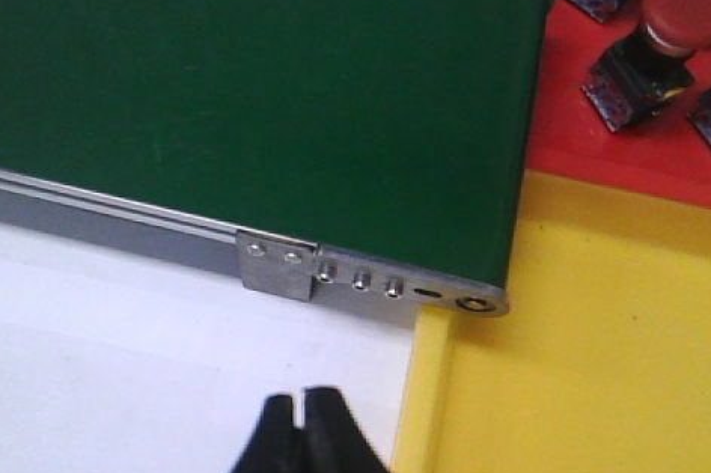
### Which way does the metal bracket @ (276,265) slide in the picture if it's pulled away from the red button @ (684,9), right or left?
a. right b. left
b.

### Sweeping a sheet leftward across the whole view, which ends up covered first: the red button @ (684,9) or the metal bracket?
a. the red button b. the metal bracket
a.

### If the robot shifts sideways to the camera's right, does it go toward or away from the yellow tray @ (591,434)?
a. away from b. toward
b.

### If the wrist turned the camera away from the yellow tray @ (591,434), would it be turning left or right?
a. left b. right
a.

